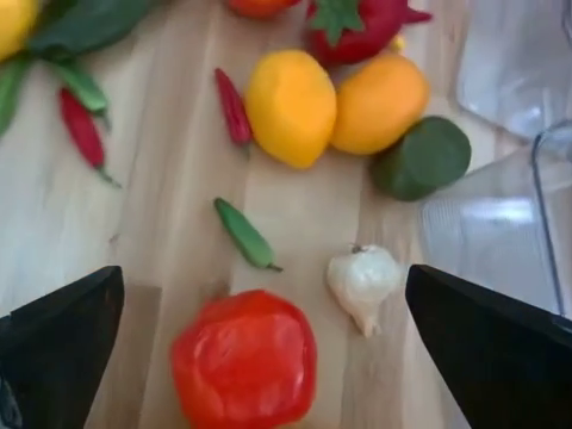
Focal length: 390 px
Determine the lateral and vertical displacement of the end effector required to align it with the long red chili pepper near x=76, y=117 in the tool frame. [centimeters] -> 10.4 to the left; 3.4 up
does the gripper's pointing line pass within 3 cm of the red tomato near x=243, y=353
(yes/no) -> No.
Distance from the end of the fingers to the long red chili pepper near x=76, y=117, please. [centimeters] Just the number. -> 18.1
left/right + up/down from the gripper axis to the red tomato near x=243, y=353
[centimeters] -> 0.4 to the left; 7.4 down
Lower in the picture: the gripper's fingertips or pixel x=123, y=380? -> Pixel x=123, y=380.
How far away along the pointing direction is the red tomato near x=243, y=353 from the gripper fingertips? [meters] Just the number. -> 0.062
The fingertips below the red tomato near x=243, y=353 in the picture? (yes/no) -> No.
